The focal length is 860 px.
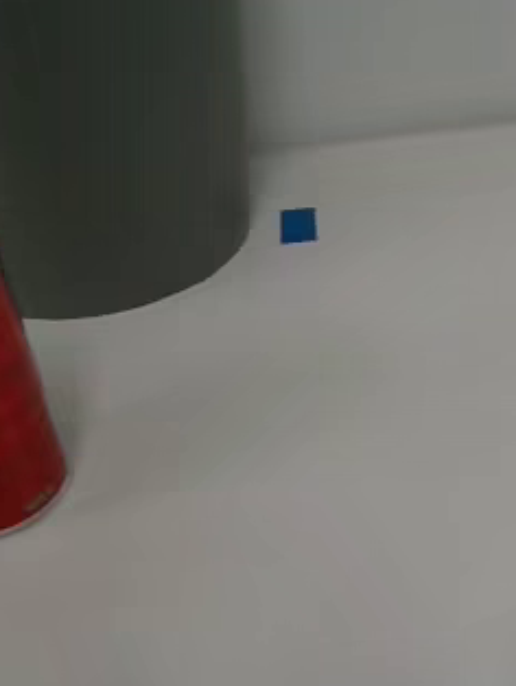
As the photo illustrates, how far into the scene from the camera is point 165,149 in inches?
14.64

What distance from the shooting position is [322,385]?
0.338 m

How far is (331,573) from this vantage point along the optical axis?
26.1 centimetres

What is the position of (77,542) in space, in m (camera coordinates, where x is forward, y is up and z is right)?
(0.285, -0.066, -0.060)

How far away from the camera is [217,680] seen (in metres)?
0.235

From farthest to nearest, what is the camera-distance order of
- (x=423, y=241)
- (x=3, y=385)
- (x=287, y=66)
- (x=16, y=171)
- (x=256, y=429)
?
(x=287, y=66) > (x=423, y=241) > (x=16, y=171) > (x=256, y=429) > (x=3, y=385)

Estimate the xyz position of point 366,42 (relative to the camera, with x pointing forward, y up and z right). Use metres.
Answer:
(0.508, 0.178, 0.064)

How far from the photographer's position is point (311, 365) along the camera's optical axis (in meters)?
0.350

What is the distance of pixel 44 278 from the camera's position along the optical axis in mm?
392

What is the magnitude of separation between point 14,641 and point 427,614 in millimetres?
122

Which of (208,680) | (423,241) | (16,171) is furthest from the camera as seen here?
(423,241)

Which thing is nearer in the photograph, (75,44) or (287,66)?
(75,44)

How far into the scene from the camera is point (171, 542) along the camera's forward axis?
0.918 feet

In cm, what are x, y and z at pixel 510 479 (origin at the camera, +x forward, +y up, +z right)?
(28.4, -4.6, 8.5)

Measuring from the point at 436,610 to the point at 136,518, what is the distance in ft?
0.342

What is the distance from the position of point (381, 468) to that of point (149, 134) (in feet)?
0.566

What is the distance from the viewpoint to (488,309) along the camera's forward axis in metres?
0.367

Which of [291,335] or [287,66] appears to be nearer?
[291,335]

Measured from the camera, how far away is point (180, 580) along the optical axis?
26.6 cm

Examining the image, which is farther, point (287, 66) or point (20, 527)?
point (287, 66)

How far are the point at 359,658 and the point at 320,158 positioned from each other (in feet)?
1.141

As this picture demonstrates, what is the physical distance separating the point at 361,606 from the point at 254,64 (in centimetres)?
36.0

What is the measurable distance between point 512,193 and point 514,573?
0.844 ft
